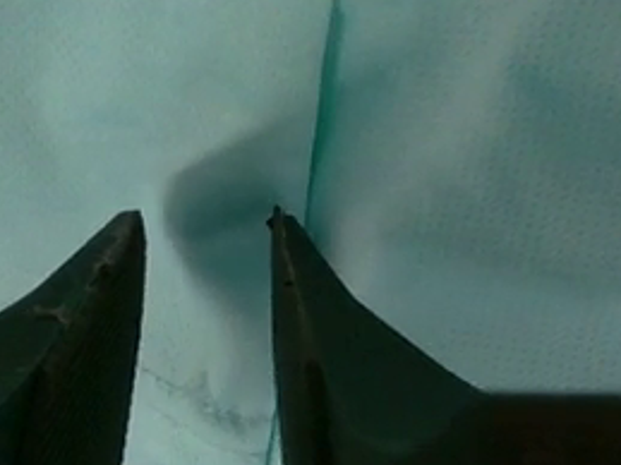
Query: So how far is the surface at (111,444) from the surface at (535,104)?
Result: 7.6 cm.
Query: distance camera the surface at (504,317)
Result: 15.6 cm.
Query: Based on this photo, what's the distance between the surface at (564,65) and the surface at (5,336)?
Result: 8.5 cm.
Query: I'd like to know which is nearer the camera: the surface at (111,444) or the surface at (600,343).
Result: The surface at (111,444).
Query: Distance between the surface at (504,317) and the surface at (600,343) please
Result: 1.5 cm.
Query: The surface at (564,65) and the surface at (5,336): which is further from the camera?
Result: The surface at (564,65).
